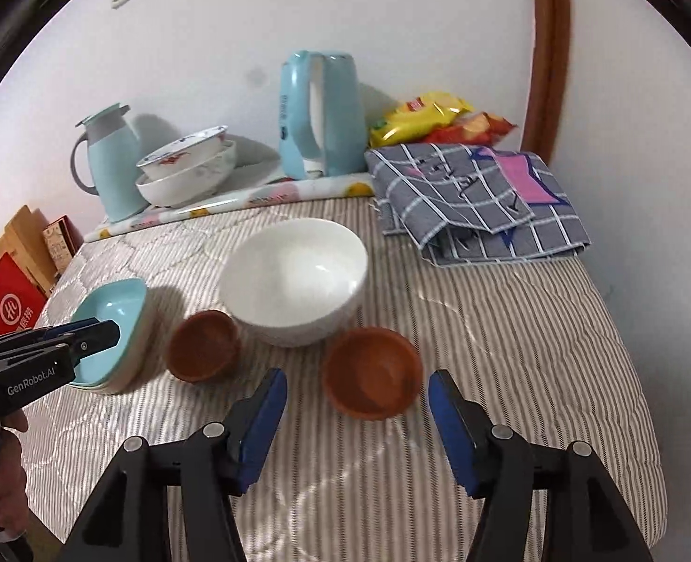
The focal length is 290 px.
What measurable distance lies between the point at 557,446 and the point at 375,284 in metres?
0.23

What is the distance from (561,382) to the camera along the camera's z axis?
19.2cm

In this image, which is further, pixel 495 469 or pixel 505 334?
pixel 505 334

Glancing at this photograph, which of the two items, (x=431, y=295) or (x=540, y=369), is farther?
(x=431, y=295)

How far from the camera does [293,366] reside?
0.23m

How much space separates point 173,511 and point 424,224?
33.7cm

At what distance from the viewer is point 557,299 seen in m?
0.25

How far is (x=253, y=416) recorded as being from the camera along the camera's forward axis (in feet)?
0.26

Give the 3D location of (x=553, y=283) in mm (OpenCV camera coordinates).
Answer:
(237, -1, 268)

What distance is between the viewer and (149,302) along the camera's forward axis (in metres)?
0.26

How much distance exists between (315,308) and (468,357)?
0.466ft

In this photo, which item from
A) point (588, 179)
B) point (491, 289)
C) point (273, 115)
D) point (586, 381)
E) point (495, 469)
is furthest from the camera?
point (273, 115)

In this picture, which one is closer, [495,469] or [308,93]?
[495,469]

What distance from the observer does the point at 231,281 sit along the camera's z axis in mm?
228

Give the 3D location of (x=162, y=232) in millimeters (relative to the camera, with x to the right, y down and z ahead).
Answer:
(-300, -83, 401)

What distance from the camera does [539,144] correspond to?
0.46 meters

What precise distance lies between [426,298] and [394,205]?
108 millimetres

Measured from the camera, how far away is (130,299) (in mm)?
278

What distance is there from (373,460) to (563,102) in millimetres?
652

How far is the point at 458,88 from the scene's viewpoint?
0.44 meters

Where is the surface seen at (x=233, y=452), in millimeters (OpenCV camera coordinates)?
(-31, 46, 65)

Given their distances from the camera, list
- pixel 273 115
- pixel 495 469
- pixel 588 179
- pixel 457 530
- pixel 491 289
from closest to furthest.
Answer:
1. pixel 495 469
2. pixel 457 530
3. pixel 491 289
4. pixel 588 179
5. pixel 273 115

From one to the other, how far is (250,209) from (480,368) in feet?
1.20
